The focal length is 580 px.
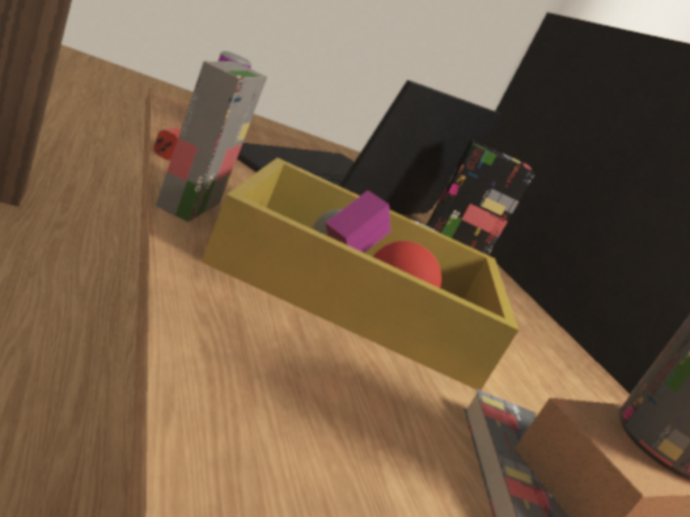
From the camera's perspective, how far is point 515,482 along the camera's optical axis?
16.67 inches

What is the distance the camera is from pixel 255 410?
1.343 feet

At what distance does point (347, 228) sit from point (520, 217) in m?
0.672

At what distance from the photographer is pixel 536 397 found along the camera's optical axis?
61.5 centimetres

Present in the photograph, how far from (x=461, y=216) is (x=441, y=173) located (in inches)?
6.77

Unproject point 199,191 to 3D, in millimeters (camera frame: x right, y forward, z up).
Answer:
(-156, 621, 72)

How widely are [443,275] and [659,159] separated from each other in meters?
0.451

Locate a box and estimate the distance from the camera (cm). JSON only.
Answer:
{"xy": [479, 196], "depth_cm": 86.0}

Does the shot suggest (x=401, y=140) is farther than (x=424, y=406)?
Yes

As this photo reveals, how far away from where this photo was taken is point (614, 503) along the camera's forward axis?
0.387 m

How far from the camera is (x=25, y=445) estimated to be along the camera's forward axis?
4.186 ft

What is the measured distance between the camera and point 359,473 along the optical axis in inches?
15.67

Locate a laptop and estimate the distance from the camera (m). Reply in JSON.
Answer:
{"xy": [396, 149], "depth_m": 0.835}

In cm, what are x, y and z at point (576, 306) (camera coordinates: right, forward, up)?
(39.3, 99.7, -8.2)

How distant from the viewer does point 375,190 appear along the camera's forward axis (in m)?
0.881

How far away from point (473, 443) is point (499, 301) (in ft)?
0.534

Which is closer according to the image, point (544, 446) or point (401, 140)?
point (544, 446)

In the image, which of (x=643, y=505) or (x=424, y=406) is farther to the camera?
(x=424, y=406)

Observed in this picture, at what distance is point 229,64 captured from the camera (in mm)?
621
